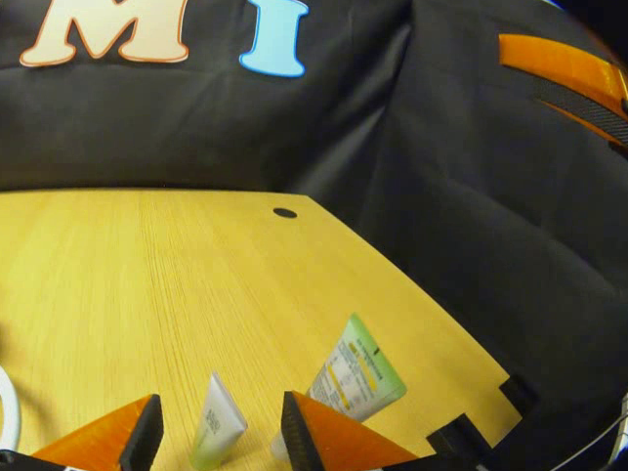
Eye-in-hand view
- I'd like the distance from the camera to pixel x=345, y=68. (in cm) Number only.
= 71.4
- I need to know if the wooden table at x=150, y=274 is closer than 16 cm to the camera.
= Nope
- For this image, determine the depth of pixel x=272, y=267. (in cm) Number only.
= 45.2
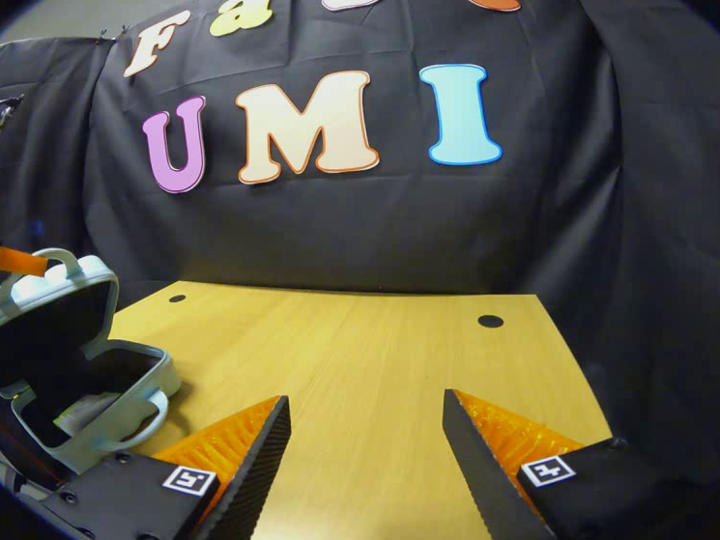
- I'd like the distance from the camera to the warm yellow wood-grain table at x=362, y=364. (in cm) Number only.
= 51.4
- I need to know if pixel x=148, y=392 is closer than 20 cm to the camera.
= Nope
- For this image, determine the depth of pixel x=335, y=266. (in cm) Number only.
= 79.3
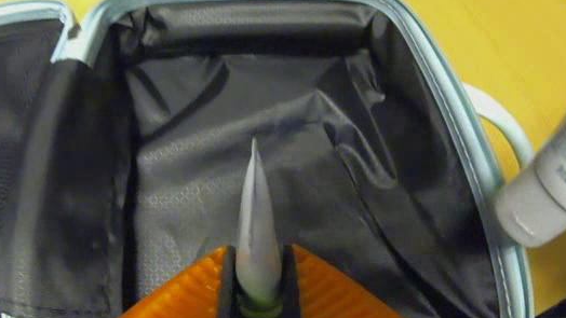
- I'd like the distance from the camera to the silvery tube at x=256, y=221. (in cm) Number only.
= 12.4
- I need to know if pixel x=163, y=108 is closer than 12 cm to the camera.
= Nope
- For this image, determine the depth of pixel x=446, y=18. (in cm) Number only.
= 34.5
